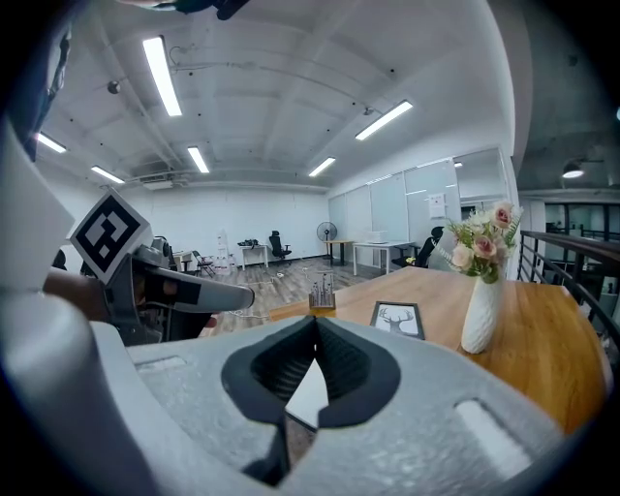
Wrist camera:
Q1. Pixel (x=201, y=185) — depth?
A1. 3.94 metres

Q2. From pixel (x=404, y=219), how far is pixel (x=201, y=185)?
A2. 6.04 metres

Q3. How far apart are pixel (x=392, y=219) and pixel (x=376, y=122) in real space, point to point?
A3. 2.19 metres

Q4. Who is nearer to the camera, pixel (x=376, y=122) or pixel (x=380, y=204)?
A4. pixel (x=376, y=122)

